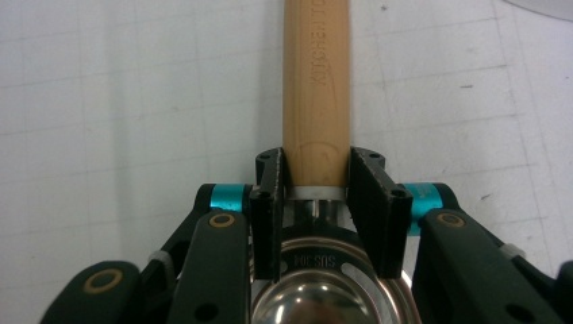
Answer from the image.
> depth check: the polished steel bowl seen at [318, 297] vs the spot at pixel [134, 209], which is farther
The spot at pixel [134, 209]
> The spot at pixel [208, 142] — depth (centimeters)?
11.2 cm
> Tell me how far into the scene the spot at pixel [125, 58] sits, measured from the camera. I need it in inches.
4.6 in
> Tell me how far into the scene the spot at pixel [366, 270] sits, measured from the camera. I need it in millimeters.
80 mm
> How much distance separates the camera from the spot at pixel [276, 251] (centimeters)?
6.9 cm
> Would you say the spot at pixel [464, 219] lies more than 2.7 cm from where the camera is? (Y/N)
Y
